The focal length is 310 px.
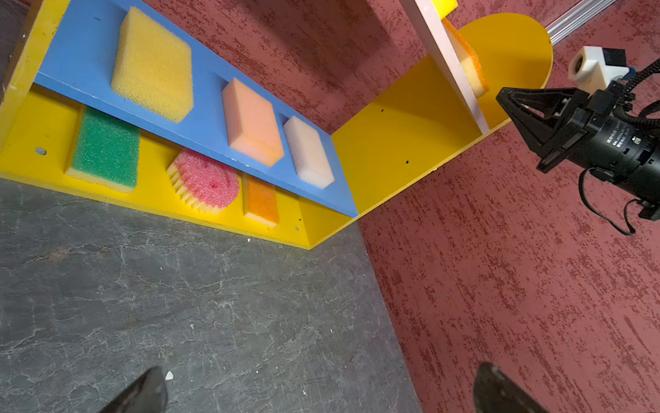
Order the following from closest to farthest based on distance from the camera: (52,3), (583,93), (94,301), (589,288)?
(52,3), (94,301), (583,93), (589,288)

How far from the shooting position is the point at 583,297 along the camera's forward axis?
66.4cm

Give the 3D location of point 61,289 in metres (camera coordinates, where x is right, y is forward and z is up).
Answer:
(-0.270, 0.302, -0.078)

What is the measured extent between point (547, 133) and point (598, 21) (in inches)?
25.59

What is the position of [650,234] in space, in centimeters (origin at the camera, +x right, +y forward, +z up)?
(62.5, 62.8, -5.2)

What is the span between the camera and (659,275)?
60.8cm

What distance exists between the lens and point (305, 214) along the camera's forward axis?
0.70 metres

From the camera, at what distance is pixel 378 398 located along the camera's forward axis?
24.39 inches

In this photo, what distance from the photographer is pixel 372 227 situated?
995mm

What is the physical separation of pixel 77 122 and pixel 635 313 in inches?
38.40

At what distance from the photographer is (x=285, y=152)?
0.50 metres

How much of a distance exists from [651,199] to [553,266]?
0.41 metres

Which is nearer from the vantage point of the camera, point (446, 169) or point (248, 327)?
point (248, 327)

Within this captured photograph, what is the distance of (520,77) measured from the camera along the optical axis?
0.50 meters

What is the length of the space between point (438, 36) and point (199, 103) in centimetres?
28.6

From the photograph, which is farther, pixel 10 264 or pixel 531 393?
pixel 531 393

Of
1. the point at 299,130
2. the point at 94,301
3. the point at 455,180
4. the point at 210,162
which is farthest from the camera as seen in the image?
the point at 455,180

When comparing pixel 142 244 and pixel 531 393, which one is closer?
pixel 142 244

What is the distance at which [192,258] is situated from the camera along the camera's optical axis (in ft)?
1.44

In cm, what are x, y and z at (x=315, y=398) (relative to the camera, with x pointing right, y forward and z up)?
(-2.5, 49.2, -28.3)

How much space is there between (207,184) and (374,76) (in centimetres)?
47.9

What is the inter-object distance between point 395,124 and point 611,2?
2.057ft

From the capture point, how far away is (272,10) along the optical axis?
21.64 inches
